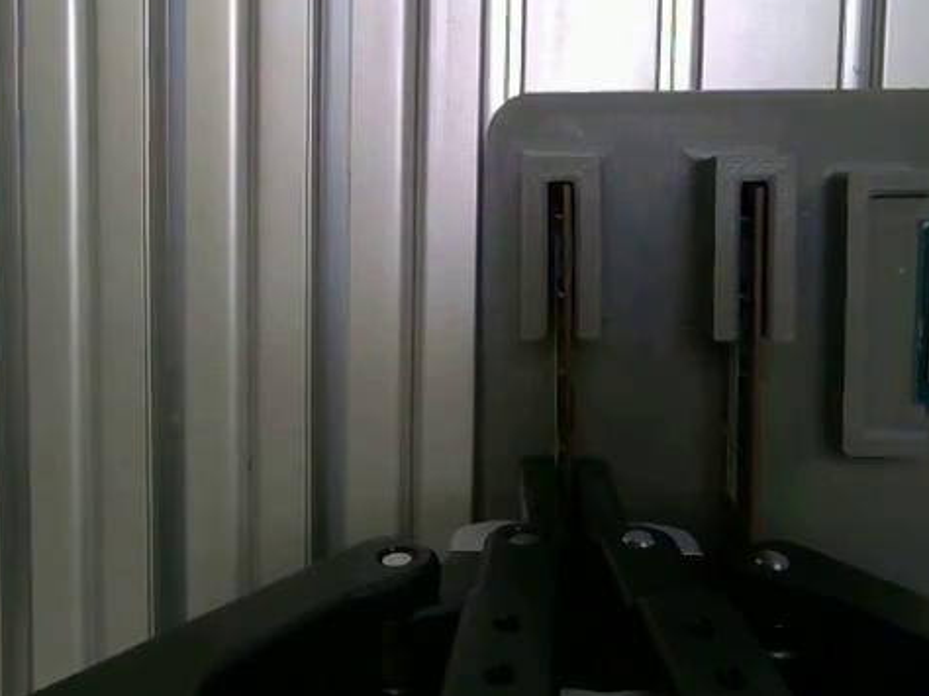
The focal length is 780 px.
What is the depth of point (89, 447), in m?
0.186
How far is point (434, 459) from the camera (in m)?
0.179
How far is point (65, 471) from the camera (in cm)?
18.7
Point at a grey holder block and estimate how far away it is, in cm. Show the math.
Location: (884, 204)
Endpoints: (883, 167), (883, 455)
Size in pixels = 455 - 167 = 288 px
Actual size ≈ 5.8 cm
Depth = focal length · actual size / size in pixels = 780 · 5.8 / 288 = 15.7 cm
